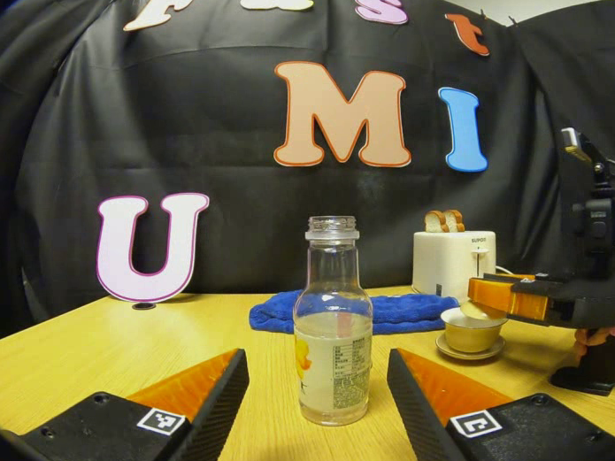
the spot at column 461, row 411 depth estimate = 7.4 centimeters
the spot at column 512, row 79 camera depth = 69.9 centimeters
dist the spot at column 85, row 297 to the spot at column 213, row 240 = 44.2 centimeters
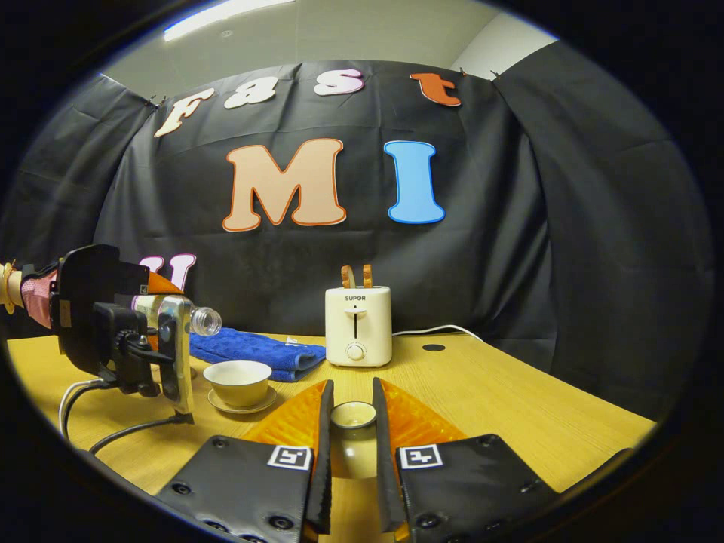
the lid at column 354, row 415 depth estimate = 10.5 centimeters
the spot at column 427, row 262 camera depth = 66.3 centimeters
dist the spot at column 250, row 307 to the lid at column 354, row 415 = 70.6 centimeters
